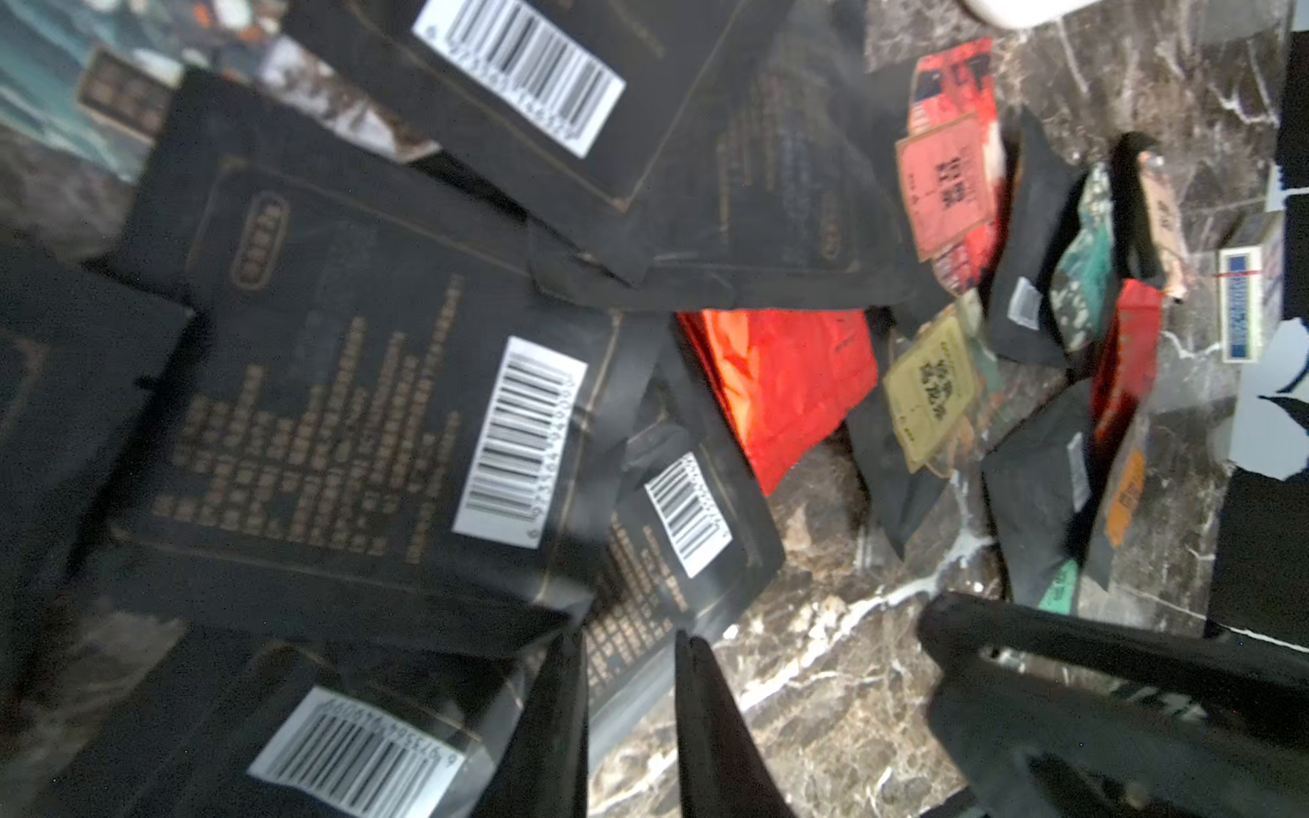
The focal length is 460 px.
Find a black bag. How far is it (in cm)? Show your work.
Position in the image: (393, 401)
Edge pixels: (296, 635), (419, 174)
Apparent size = √((419 − 296)² + (635 − 174)²) = 477 px
True size ≈ 7.9 cm
Distance = focal length × true size / apparent size = 460 × 7.9 / 477 = 7.6 cm
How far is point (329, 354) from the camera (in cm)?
7.6
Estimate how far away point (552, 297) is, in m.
0.091
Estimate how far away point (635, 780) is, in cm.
12.5
